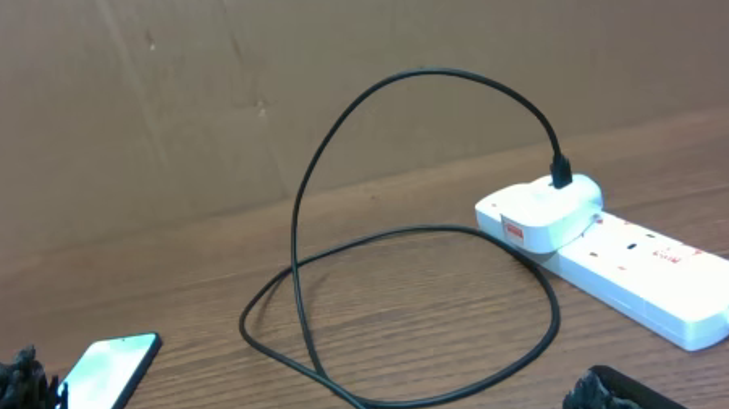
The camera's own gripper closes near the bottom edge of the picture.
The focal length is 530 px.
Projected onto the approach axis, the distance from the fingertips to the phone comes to 0.26 meters.
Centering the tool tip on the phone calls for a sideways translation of 0.18 meters to the left.
